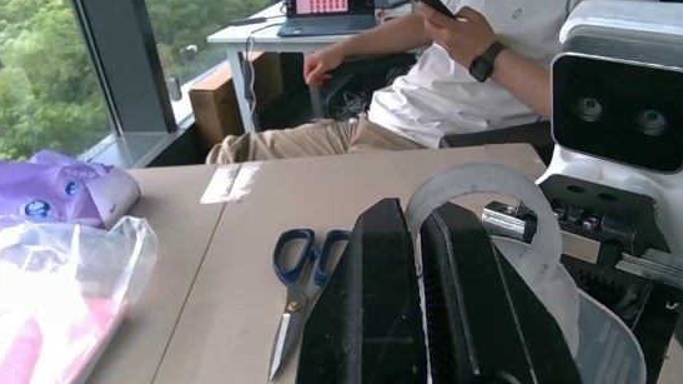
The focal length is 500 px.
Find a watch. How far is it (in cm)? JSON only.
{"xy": [482, 65], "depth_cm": 84.8}
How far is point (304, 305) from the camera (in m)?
0.411
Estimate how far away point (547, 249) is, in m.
0.113
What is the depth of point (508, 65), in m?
0.834
